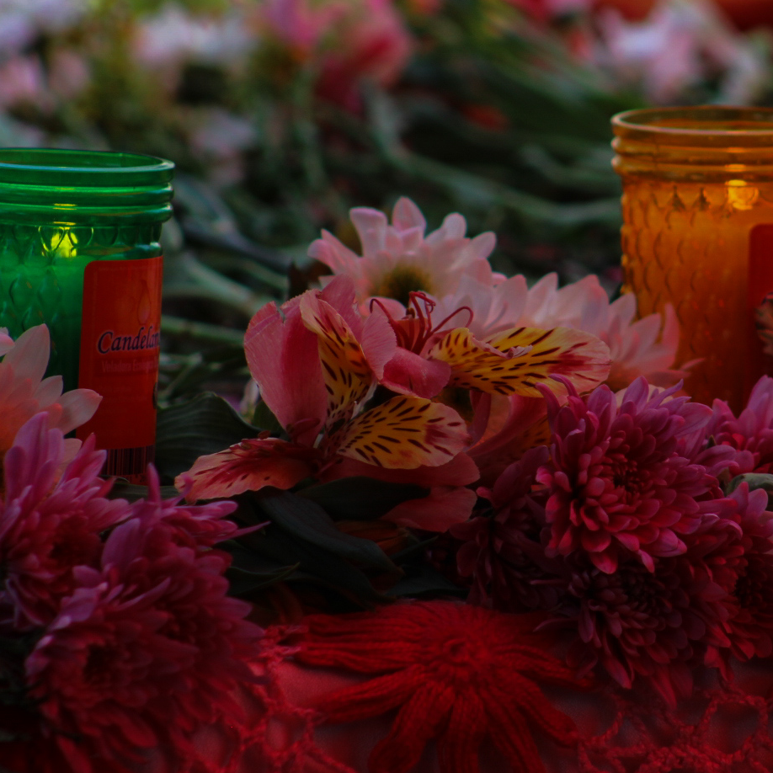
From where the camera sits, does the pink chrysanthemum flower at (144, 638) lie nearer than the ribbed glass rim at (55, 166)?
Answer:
yes
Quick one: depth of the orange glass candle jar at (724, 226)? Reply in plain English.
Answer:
Roughly 58.7 cm from the viewpoint.
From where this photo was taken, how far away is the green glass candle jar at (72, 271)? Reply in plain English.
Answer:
Its depth is about 52.3 cm.
